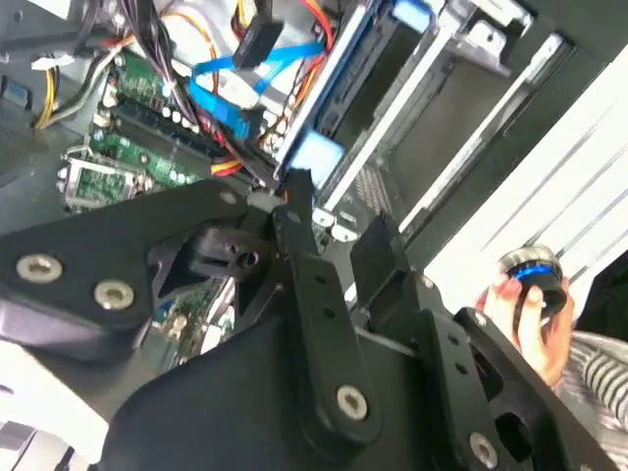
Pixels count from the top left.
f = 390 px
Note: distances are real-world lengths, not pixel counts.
The Euclidean distance from the spot at pixel [199, 377] to the spot at pixel [462, 393] measures 5.0 centimeters.
Of the two, the spot at pixel [124, 50] and the spot at pixel [538, 230], the farther is the spot at pixel [538, 230].
The spot at pixel [127, 185] has a depth from the camera of 36.7 centimeters.
The range offset of the spot at pixel [348, 69] beyond the spot at pixel [470, 389] is 11.6 centimeters.
In the real scene, the spot at pixel [470, 389] and the spot at pixel [538, 230] are separated by 39.5 centimeters, point to point.
In camera coordinates, the spot at pixel [462, 393] has a depth of 7.5 centimeters.
The scene depth at the spot at pixel [199, 377] is 6.2 centimeters.
